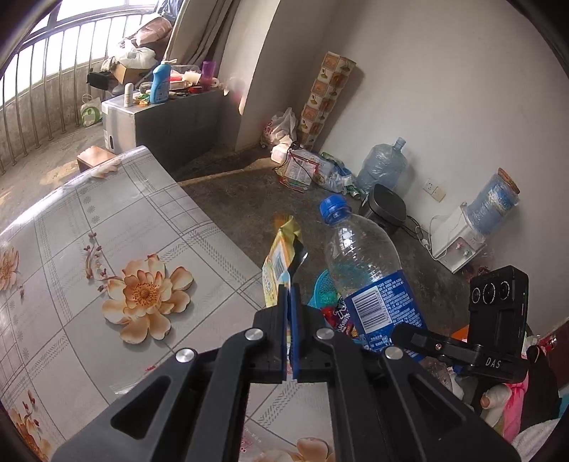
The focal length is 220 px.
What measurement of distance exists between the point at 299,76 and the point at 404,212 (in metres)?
1.09

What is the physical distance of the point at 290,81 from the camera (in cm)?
114.2

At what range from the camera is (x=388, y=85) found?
1.03 meters

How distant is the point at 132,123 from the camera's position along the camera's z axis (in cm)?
59.9

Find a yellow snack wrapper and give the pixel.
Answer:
(281,263)

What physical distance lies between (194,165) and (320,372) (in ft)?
3.98

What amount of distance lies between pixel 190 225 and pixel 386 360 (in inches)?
10.62

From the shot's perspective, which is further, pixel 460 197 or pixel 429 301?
pixel 460 197

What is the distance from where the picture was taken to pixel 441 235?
126.7 cm

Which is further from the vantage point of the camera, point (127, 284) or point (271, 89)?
point (271, 89)

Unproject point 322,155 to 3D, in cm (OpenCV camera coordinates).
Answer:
(28.0, -61.4, 152.1)

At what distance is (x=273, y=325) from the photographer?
91mm

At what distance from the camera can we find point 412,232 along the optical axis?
1.35 metres

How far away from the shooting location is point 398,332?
0.435 ft

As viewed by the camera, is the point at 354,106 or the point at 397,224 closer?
the point at 397,224

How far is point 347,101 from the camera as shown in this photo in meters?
1.26

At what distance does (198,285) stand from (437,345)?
235 mm

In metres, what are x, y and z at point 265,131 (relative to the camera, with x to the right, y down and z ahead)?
(-0.124, -0.701, 1.306)
